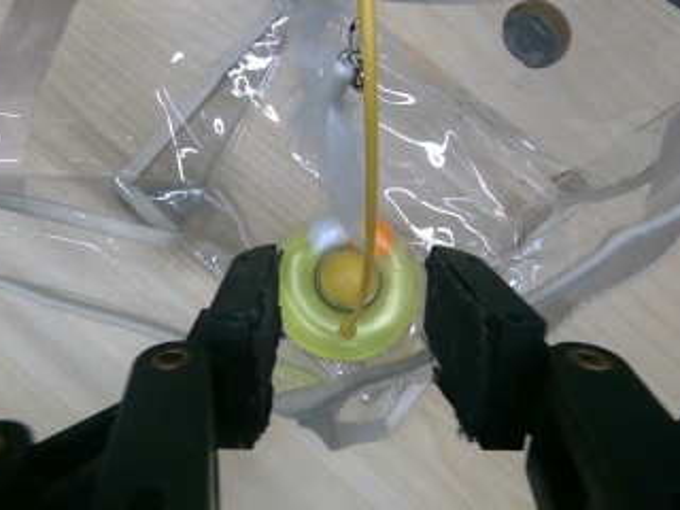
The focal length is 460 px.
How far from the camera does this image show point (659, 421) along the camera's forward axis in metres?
0.058

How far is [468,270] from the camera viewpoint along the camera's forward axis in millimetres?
93

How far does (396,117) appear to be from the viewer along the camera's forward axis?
32.2cm

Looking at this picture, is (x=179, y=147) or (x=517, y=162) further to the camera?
(x=517, y=162)

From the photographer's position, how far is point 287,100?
0.316 m

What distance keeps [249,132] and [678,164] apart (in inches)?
9.36

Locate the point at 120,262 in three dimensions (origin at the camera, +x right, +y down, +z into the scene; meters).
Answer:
(-0.148, 0.005, 0.302)

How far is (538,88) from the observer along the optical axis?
0.334 metres

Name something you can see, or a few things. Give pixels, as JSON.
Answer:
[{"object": "thin yellow strip", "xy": [368, 128]}, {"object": "yellow-green ring", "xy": [351, 290]}]

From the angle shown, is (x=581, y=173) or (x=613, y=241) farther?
(x=581, y=173)

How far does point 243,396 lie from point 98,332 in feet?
0.871

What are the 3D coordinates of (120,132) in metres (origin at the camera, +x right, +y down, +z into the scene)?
(-0.149, -0.083, 0.304)

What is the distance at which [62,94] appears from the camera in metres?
0.302

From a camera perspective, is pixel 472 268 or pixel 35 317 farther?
pixel 35 317

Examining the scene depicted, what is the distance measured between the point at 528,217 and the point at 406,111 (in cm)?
11.1

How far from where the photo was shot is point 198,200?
1.005ft

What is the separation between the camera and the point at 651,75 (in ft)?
1.122

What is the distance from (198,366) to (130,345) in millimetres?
265
